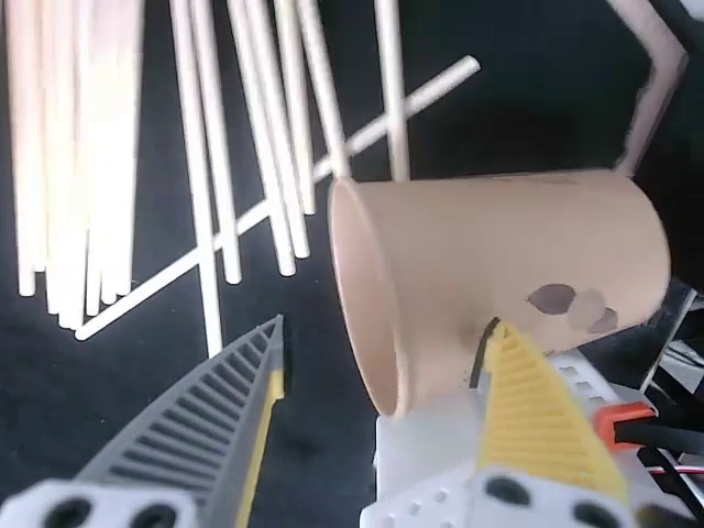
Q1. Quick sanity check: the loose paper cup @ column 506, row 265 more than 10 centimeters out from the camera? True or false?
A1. True

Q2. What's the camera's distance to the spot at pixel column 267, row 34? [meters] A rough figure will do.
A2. 0.18 meters

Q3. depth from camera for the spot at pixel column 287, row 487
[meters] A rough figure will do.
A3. 0.24 meters

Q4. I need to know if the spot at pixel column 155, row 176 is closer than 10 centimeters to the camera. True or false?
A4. False

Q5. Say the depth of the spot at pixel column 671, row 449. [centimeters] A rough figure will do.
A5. 19 centimeters

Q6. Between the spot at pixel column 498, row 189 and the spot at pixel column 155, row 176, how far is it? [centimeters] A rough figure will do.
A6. 13 centimeters

